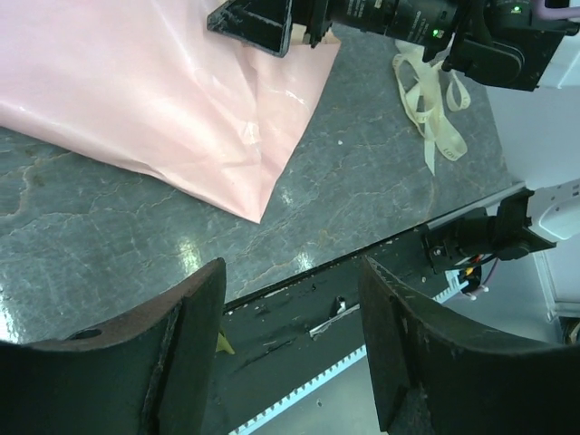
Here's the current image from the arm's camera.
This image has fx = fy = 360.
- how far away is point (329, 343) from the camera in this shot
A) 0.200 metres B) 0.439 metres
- B
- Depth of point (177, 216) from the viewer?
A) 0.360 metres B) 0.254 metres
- A
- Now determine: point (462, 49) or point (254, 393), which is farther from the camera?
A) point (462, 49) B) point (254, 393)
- B
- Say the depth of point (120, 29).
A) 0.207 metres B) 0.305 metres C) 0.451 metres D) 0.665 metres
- B
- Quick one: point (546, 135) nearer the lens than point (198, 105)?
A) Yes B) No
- B
